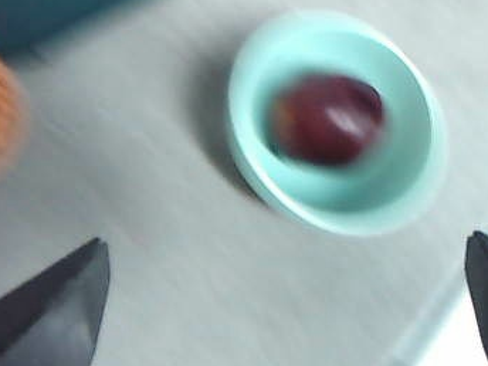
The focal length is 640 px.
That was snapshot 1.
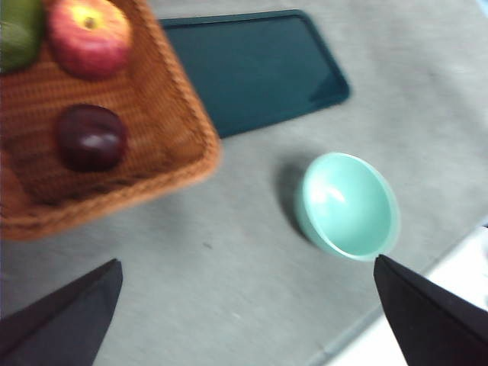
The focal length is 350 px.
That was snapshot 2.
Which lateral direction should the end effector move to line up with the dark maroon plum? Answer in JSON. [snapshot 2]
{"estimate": "left"}
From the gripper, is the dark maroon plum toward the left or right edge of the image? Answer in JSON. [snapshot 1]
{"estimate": "right"}
